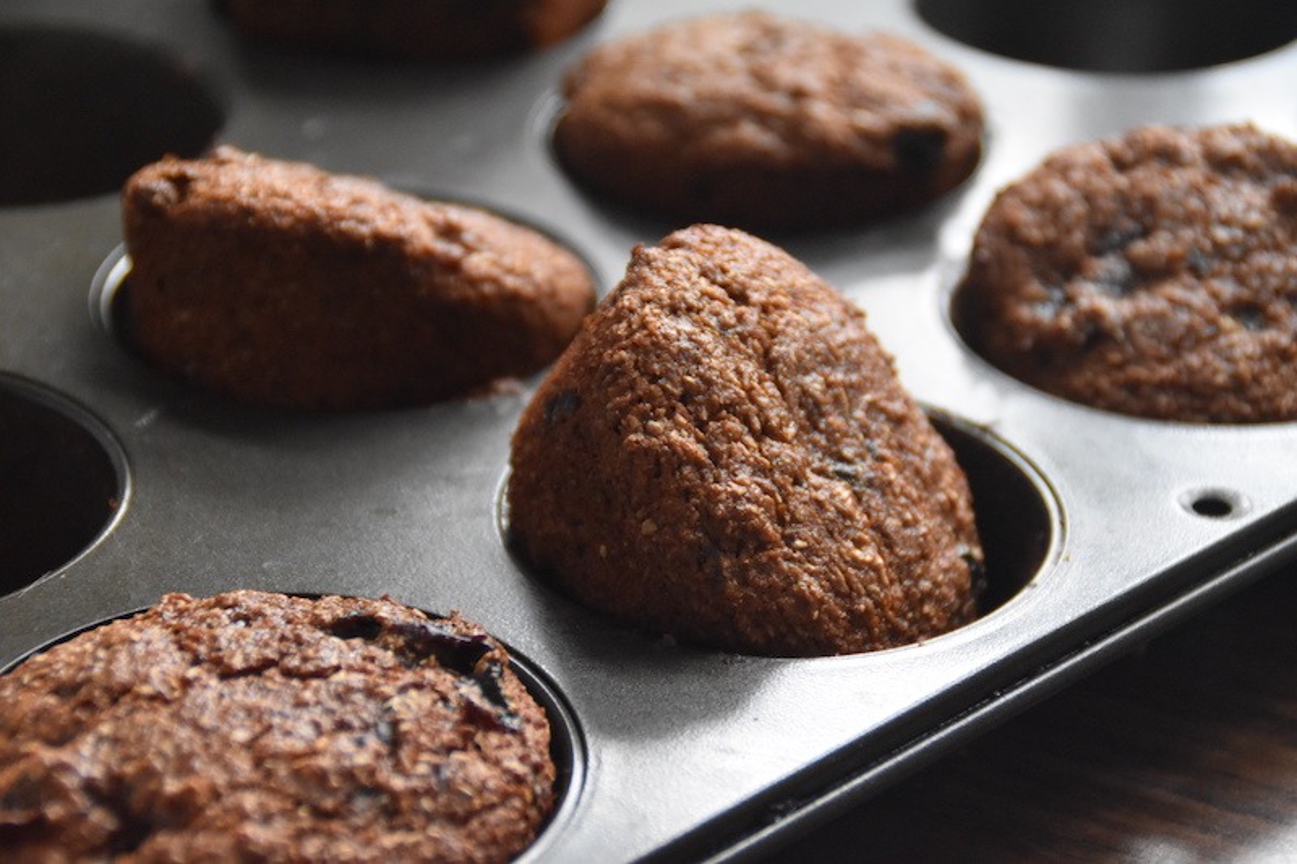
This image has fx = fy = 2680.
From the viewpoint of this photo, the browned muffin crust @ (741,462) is fourteen inches away.
